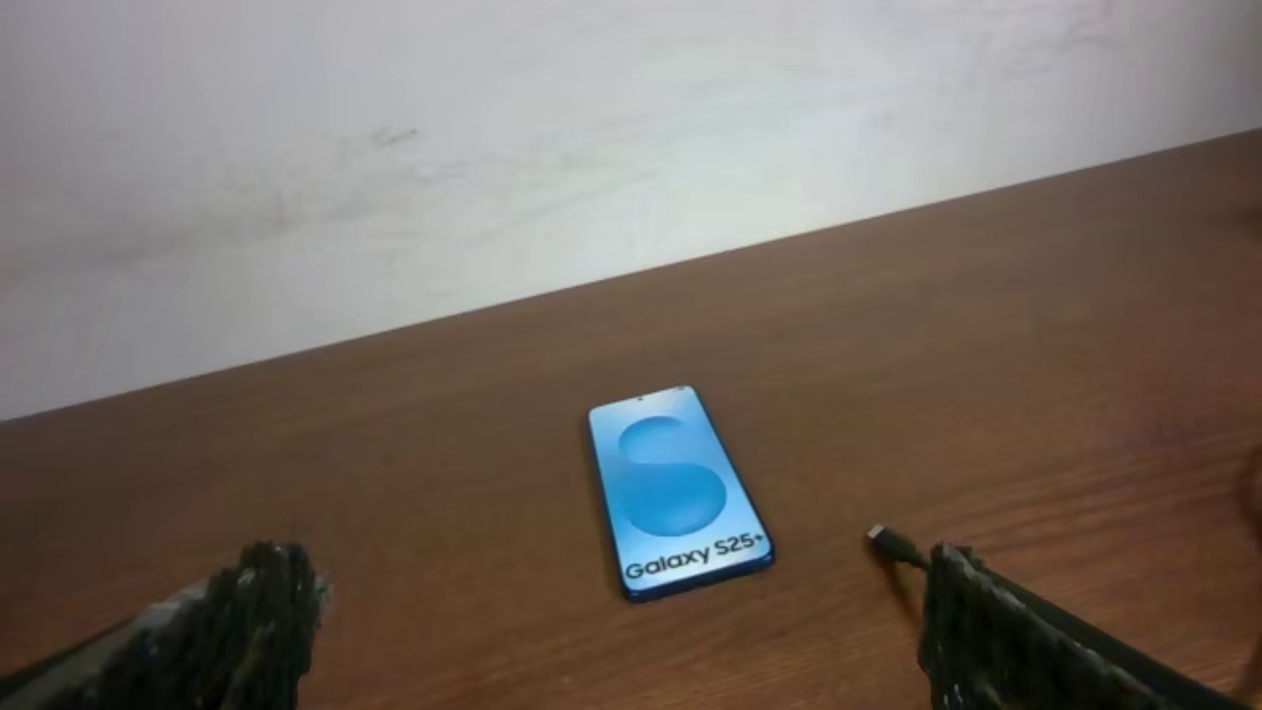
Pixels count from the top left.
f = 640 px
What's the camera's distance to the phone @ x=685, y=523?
0.326m
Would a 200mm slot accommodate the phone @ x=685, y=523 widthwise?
yes
